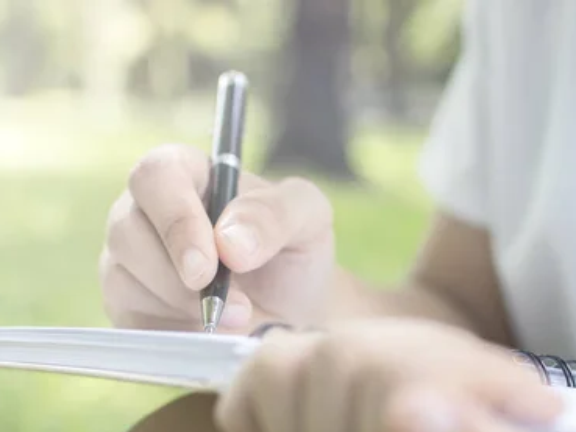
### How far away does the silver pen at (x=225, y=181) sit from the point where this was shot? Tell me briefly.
Looks like 74.0 centimetres.

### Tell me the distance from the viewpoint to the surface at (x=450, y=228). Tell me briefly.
It's roughly 97.2 centimetres from the lens.

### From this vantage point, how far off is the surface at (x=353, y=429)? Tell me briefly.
Somewhere near 45.3 centimetres.

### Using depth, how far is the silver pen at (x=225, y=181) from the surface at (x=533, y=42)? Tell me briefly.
Approximately 24.5 centimetres.

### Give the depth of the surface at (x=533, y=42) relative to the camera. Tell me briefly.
The camera is 90.2 centimetres from the surface at (x=533, y=42).

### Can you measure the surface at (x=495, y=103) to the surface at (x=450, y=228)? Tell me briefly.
Somewhere around 8.4 centimetres.

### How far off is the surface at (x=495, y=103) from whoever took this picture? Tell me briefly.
Estimated at 93.4 centimetres.

